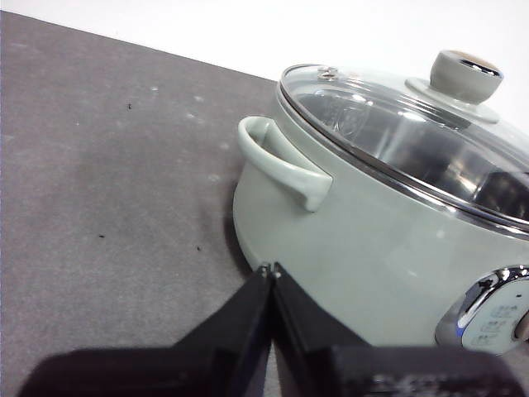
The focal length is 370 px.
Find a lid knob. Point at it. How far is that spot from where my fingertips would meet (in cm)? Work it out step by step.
Where the fingertips would meet: at (270, 274), depth ≈ 13.3 cm
Lid knob: at (461, 76), depth ≈ 25.2 cm
Ahead = object depth − fingertip depth = 25.2 − 13.3 = 11.9 cm
Right of the fingertips ≈ 12.7 cm
Down from the fingertips ≈ -10.9 cm
Straight-line distance = √(ahead² + right² + down²) = √(11.9² + 12.7² + (-10.9)²) = 20.5 cm
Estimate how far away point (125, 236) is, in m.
0.295
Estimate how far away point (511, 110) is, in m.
0.980
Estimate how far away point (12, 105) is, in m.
0.394
